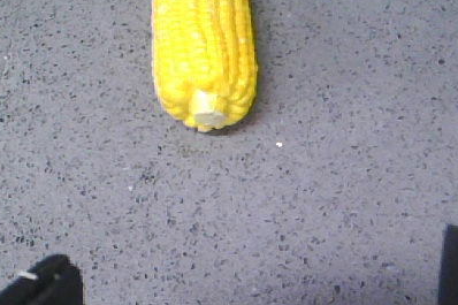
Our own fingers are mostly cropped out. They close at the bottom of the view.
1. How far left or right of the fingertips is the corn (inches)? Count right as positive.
-1.1
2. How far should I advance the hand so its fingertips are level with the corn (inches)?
7.0
